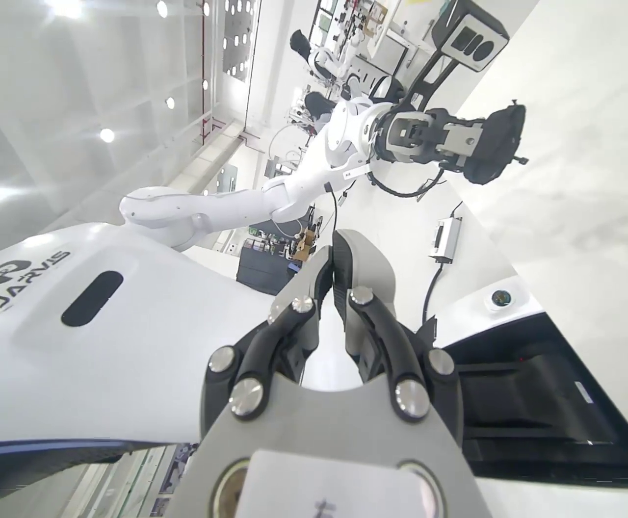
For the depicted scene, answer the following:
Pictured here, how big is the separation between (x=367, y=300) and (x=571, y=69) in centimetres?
52.8

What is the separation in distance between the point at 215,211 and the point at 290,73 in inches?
279.50

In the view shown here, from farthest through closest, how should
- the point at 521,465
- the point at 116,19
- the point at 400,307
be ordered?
the point at 116,19 → the point at 400,307 → the point at 521,465

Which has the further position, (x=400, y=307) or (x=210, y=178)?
(x=210, y=178)

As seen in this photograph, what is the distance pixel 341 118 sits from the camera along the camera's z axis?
35.6cm

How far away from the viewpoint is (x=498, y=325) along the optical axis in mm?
612

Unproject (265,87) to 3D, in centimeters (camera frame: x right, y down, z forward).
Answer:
(-190.8, -436.8, 613.9)

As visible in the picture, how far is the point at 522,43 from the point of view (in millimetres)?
442

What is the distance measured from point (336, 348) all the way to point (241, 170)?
7.185 meters

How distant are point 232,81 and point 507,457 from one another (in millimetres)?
8191

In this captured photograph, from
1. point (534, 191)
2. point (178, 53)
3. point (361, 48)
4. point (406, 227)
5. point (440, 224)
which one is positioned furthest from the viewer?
point (178, 53)

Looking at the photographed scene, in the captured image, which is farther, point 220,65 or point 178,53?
point 220,65

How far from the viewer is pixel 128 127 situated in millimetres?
4428

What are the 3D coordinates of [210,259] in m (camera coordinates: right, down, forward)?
(-3.076, 0.442, 5.476)

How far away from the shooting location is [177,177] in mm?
6099

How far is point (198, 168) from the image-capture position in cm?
624.4

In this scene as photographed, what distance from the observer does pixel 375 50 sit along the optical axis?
213.4 centimetres

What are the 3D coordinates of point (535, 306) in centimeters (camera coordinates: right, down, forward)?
(52.3, 16.6, 56.4)

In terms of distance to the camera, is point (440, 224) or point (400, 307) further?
point (400, 307)

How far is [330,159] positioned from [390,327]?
0.366 meters

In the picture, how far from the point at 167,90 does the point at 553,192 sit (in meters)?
7.036

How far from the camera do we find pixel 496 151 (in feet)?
0.590

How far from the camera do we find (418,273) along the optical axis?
151.0 cm
